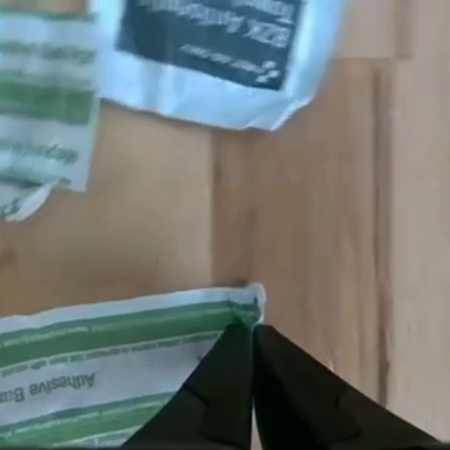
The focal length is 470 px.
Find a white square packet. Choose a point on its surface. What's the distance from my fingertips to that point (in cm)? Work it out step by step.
Where the fingertips would meet: at (257, 341), depth ≈ 10.9 cm
White square packet: at (210, 53), depth ≈ 9.0 cm
Forward = object depth - fingertip depth = 9.0 - 10.9 = -1.9 cm
Right of the fingertips ≈ -1.1 cm
Down from the fingertips ≈ -5.8 cm
Total distance = √(forward² + right² + down²) = √((-1.9)² + (-1.1)² + (-5.8)²) = 6.2 cm
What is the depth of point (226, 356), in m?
0.09
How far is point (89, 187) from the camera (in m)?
0.10
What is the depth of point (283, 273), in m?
0.10
